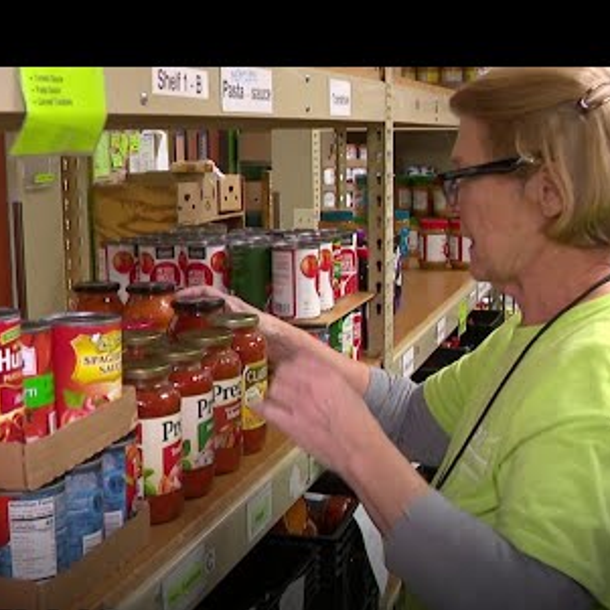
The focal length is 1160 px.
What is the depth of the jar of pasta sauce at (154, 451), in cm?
172.3
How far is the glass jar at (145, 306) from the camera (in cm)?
217.6
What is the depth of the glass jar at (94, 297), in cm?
217.6
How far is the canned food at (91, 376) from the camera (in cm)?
149.0
